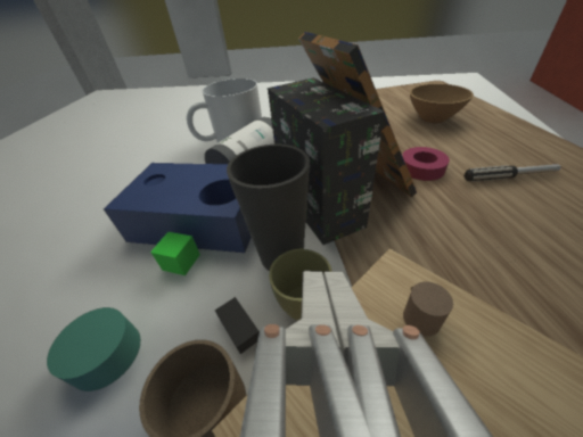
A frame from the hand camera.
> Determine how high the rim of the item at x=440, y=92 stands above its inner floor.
about 4.5 centimeters
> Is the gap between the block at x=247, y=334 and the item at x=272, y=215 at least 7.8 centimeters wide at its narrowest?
no
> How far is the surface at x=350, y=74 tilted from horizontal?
about 59 deg
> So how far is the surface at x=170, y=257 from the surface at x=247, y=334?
about 11.2 centimeters
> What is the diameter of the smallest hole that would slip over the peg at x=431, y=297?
about 2.2 centimeters
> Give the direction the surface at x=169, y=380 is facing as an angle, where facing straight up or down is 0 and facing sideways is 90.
about 90 deg
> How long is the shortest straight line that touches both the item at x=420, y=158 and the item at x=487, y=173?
about 2.2 centimeters
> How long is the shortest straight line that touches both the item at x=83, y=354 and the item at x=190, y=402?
about 4.7 centimeters
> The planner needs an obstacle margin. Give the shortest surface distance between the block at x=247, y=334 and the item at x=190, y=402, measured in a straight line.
about 1.1 centimeters
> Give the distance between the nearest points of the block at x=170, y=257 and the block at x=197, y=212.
about 0.4 centimeters
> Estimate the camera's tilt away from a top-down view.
about 48 deg
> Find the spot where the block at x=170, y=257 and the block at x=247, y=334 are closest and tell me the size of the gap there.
about 6.6 centimeters
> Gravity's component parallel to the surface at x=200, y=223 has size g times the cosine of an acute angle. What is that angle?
about 0 deg
